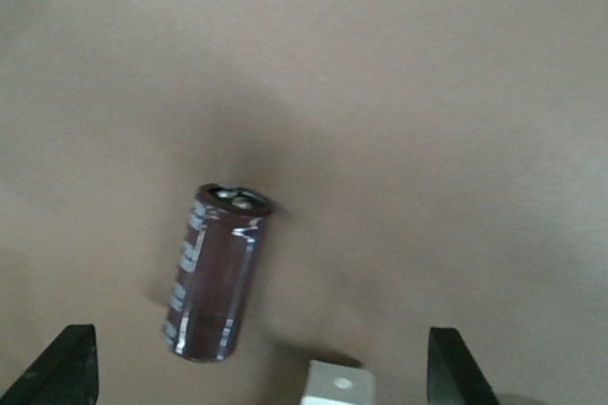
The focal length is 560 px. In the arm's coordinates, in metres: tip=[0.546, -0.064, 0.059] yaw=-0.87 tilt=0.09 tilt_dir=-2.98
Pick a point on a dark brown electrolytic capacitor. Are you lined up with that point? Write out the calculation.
Dark brown electrolytic capacitor: at (216, 270)
Going straight down, the gripper lands at: (279, 272)
Gap right in the image ≈ -0.020 m
Gap up in the image ≈ 0.010 m
Image right, in the arm's axes = (cos(yaw), sin(yaw)) = (cos(-0.87), sin(-0.87)) = (0.645, -0.764)
Image up, in the arm's axes = (-sin(yaw), cos(yaw)) = (0.764, 0.645)
Move = gap right × image right + gap up × image up = -0.020 × (0.645, -0.764) + 0.010 × (0.764, 0.645) = (-0.005, 0.022) m
Goal = tip + move = (0.546, -0.064) + (-0.005, 0.022) = (0.541, -0.042) m
Distance to move = √((-0.005)² + 0.022²) = 0.023 m
Lined up (within 0.02 m)? 0.023 ≥ 0.02, so no
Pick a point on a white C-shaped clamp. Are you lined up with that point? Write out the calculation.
White C-shaped clamp: at (331, 401)
Going straight down, the gripper lands at: (279, 272)
Gap right in the image ≈ 0.020 m
Gap up in the image ≈ -0.041 m
Image right, in the arm's axes = (cos(yaw), sin(yaw)) = (cos(-0.87), sin(-0.87)) = (0.645, -0.764)
Image up, in the arm's axes = (-sin(yaw), cos(yaw)) = (0.764, 0.645)
Move = gap right × image right + gap up × image up = 0.020 × (0.645, -0.764) + (-0.041) × (0.764, 0.645) = (-0.018, -0.042) m
Goal = tip + move = (0.546, -0.064) + (-0.018, -0.042) = (0.528, -0.106) m
Distance to move = √((-0.018)² + (-0.042)²) = 0.046 m
Lined up (within 0.02 m)? 0.046 ≥ 0.02, so no
